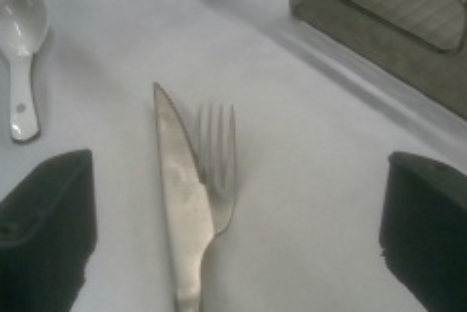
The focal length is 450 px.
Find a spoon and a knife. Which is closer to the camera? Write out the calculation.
Spoon: pixel (21, 19), depth ≈ 31.6 cm
Knife: pixel (185, 193), depth ≈ 20.0 cm
Comparison: 20.0 < 31.6
Closer: knife
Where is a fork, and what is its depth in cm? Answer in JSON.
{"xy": [216, 138], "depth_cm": 23.7}
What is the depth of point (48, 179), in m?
0.086
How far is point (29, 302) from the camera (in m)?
0.068
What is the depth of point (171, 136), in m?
0.221
